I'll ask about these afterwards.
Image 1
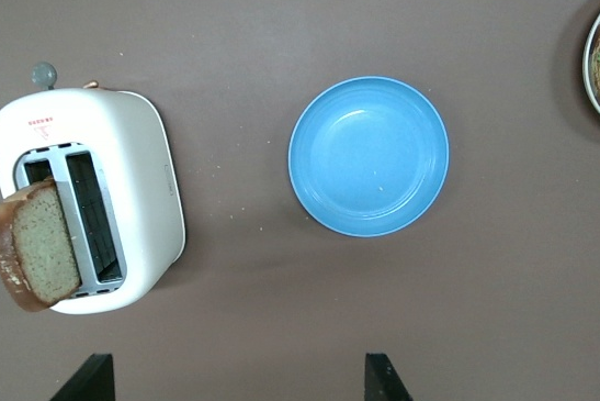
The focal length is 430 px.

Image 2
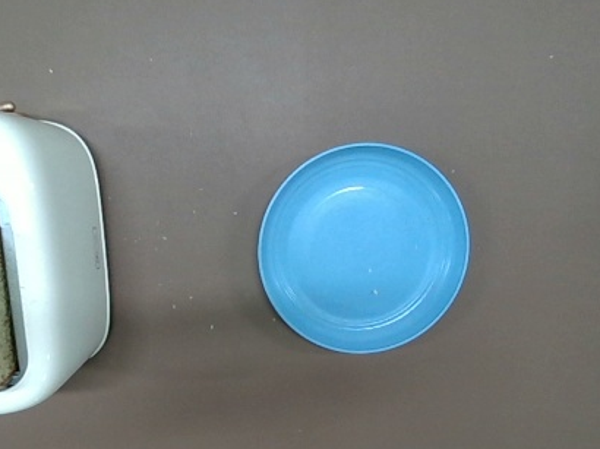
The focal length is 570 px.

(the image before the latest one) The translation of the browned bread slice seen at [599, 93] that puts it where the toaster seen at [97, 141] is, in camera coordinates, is 56.2cm to the left, 7.6cm down and 11.9cm back.
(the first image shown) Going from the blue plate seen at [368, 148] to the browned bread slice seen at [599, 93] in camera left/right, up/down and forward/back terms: 27.6cm to the right, 6.4cm up and 2.8cm back.
